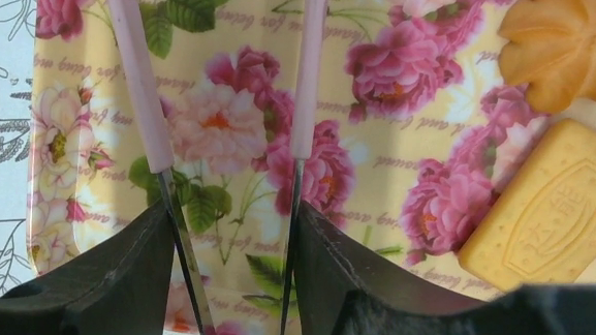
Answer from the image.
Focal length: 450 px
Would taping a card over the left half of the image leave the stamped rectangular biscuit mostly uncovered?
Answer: yes
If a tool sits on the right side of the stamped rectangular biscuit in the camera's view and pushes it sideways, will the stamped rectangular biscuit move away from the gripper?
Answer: no
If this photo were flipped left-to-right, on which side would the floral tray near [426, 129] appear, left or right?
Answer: left
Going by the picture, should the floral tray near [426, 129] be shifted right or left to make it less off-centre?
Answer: left
